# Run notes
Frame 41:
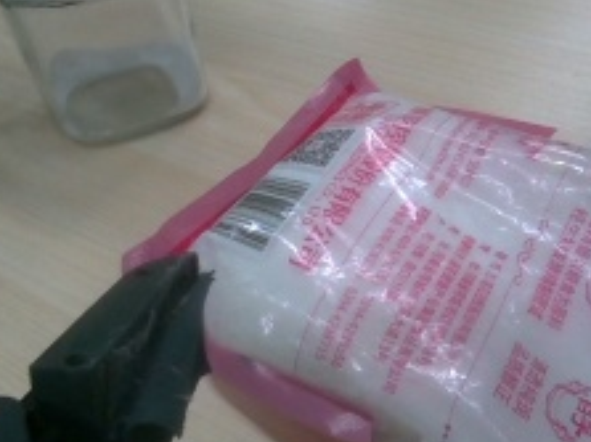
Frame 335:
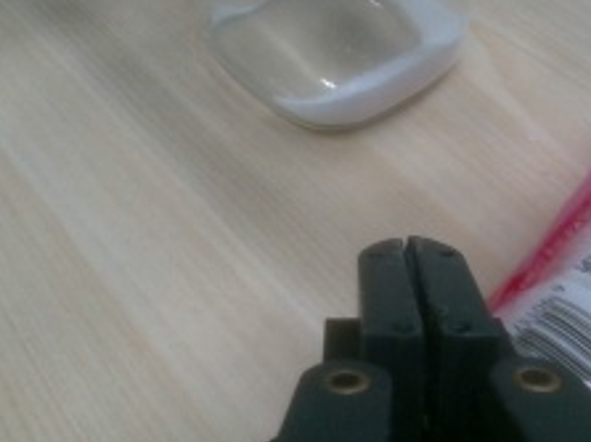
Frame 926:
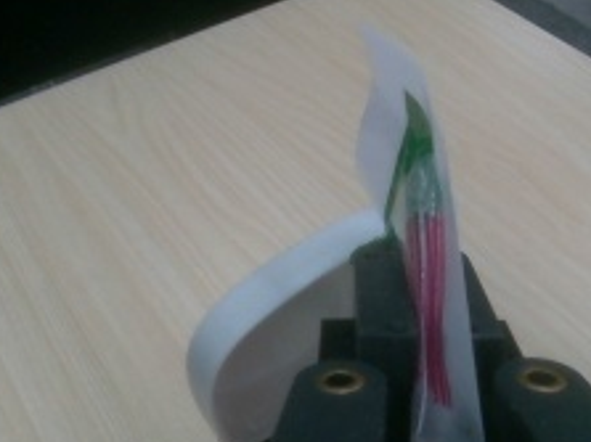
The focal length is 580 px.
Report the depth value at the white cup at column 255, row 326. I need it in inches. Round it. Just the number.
5

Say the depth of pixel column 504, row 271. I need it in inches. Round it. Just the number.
13

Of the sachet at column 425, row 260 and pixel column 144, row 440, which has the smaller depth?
sachet at column 425, row 260

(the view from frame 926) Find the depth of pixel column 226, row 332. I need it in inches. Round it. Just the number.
5

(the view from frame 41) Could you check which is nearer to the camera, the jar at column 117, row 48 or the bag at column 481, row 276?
bag

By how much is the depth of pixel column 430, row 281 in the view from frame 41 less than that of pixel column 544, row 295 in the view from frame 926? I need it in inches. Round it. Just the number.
7

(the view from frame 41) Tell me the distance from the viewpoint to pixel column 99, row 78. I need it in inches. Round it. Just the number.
10

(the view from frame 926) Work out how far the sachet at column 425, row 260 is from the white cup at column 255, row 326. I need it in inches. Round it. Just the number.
2

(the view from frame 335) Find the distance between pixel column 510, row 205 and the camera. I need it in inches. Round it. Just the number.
6

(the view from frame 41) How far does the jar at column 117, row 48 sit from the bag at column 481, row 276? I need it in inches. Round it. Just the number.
7

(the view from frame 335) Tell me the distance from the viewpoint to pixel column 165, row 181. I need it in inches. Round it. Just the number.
6

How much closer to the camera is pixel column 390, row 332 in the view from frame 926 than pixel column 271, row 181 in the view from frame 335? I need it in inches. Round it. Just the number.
3

